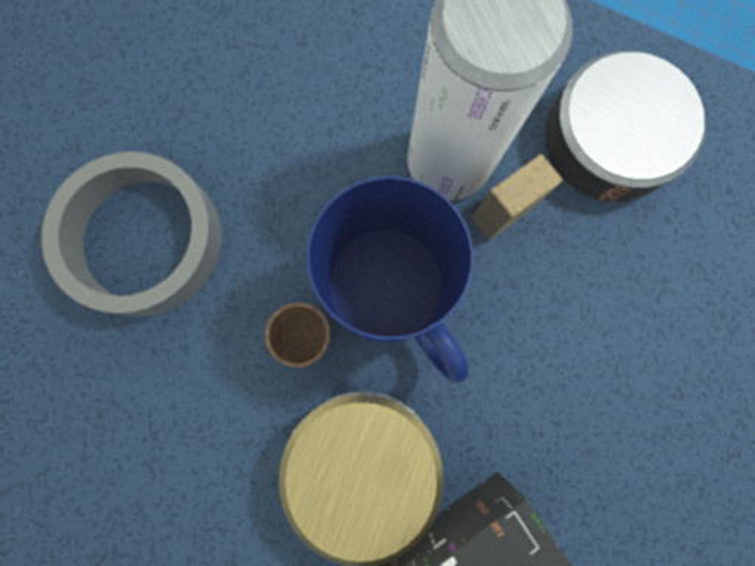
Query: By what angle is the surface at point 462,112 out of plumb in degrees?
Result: 0°
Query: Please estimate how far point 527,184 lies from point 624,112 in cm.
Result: 8.2 cm
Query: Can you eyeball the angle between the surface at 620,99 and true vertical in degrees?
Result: 90°
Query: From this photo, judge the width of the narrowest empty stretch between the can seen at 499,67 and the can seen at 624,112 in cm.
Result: 3.5 cm
